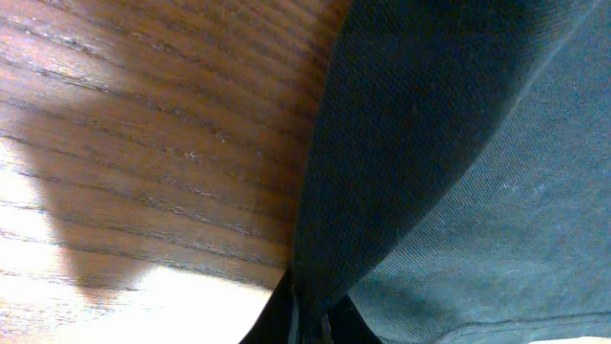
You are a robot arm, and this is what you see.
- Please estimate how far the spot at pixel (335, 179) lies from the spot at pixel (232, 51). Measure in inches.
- roughly 1.6 in
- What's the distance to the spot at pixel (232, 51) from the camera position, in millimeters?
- roughly 64 mm
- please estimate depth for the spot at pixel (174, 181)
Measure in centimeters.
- roughly 7.1 cm
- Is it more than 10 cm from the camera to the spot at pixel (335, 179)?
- no
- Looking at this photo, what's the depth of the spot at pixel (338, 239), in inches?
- roughly 3.6 in
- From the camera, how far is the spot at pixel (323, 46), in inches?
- roughly 2.8 in
